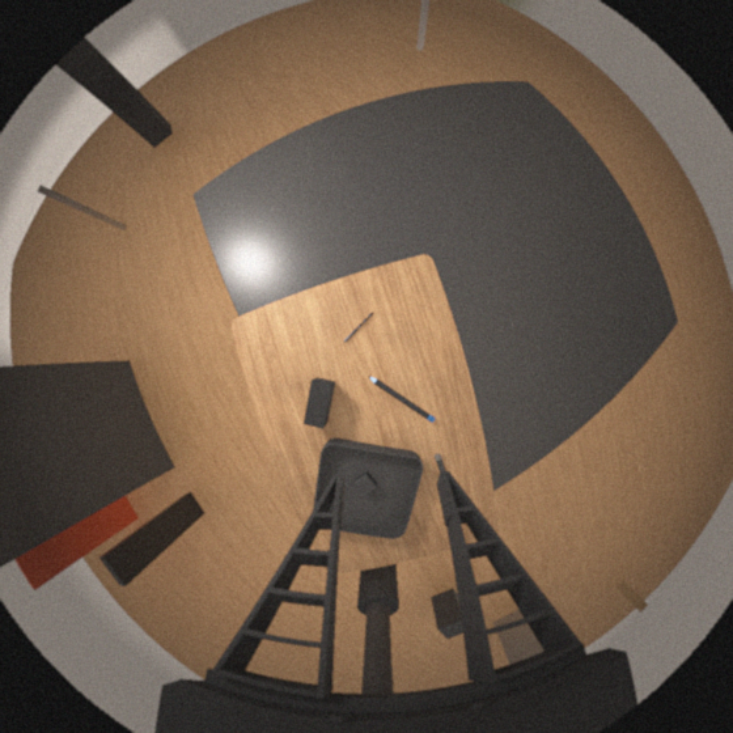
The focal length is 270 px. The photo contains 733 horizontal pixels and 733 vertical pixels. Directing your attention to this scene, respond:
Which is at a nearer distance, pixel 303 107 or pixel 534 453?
pixel 534 453

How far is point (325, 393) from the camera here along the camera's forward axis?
0.370 metres

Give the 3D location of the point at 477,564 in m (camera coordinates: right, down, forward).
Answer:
(0.628, 1.125, 1.151)

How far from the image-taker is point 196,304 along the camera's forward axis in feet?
3.772

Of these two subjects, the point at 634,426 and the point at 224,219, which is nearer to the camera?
the point at 224,219

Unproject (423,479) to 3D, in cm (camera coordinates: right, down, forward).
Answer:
(9.3, 18.5, 40.8)

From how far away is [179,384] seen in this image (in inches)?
46.14

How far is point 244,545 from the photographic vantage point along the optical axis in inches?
47.28

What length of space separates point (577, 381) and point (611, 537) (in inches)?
79.95

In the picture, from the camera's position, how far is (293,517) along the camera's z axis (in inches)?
46.28

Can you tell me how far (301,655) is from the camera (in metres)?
1.252

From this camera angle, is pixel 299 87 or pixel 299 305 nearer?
pixel 299 305

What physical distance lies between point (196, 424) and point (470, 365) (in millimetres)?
1328

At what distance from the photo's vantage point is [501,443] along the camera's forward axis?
40.0cm

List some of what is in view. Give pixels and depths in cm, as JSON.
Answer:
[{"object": "block", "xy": [320, 402], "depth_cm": 37.1}, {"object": "pen", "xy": [402, 399], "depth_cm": 39.4}, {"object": "tray", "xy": [382, 500], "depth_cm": 40.9}]

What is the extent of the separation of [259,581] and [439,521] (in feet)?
5.106

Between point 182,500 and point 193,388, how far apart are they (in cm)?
63.5

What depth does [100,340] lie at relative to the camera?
3.921 feet
